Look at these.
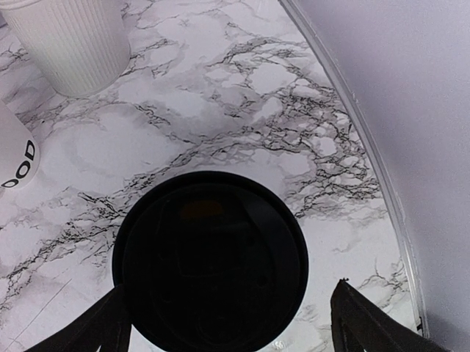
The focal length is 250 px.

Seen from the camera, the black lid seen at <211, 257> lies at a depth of 10cm.
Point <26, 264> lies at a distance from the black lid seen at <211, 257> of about 22cm.
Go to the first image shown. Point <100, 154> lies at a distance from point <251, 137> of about 15cm.
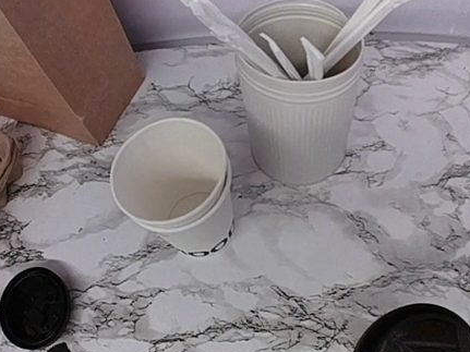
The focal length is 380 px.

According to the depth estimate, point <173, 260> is 36cm from the camera.
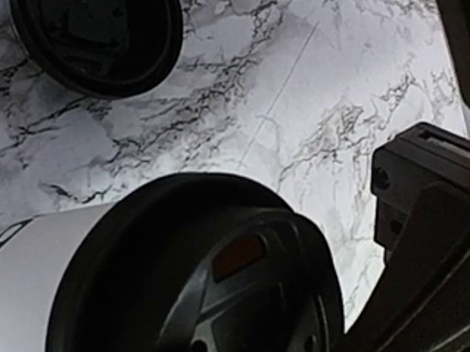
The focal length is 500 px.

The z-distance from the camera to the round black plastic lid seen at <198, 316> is 10cm.
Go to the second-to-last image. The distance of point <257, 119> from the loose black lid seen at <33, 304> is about 31cm.
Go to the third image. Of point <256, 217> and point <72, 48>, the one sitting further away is point <72, 48>.
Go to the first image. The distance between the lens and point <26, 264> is 18cm.
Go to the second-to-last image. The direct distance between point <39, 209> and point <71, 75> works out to 17cm.
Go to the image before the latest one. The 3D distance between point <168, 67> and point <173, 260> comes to 27cm.
